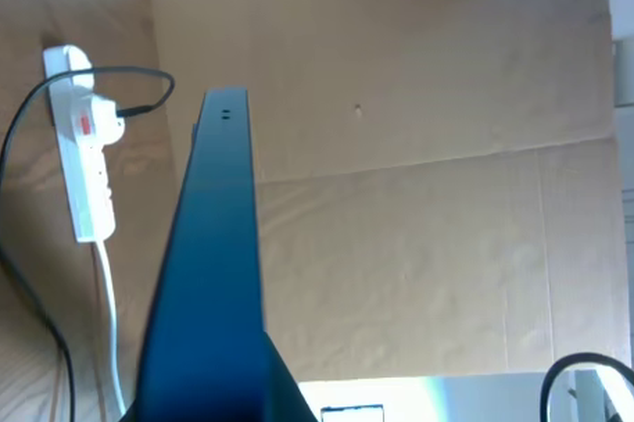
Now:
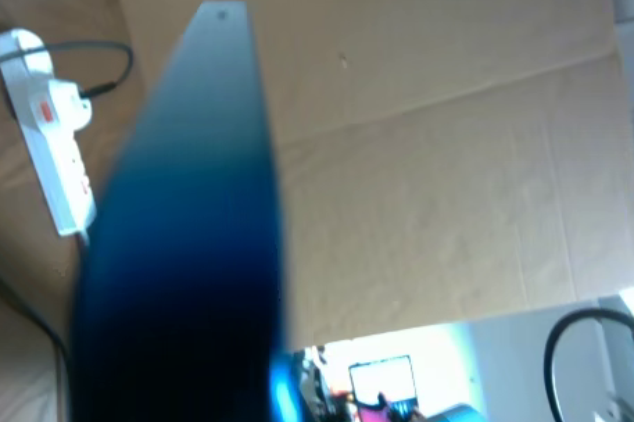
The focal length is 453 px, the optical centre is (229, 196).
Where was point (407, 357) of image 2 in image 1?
[380, 407]
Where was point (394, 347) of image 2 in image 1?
[371, 394]
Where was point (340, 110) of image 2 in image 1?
[350, 156]
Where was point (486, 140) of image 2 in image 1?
[484, 203]
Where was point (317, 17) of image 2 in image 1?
[338, 66]
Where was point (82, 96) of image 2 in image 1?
[118, 115]
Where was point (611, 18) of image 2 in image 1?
[610, 104]
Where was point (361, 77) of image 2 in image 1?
[373, 127]
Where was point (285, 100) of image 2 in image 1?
[298, 140]
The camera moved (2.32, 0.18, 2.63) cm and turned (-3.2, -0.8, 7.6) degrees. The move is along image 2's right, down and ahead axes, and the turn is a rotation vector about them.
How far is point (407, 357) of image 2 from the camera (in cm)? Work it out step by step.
Same point in image 1: (380, 407)
Lens distortion: small
With the camera's turn undone = (380, 407) rotated by (3.2, 0.8, -7.6) degrees = (408, 356)
Parallax in x = 408 - 407 = 1 px, too small to triangulate
Depth ~ 266.0 cm
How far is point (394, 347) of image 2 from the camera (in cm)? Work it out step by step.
Same point in image 1: (371, 394)
Lens distortion: small
With the camera's turn undone = (371, 394) rotated by (3.2, 0.8, -7.6) degrees = (398, 345)
Parallax in x = 398 - 394 = 4 px, too small to triangulate
Depth ~ 272.0 cm
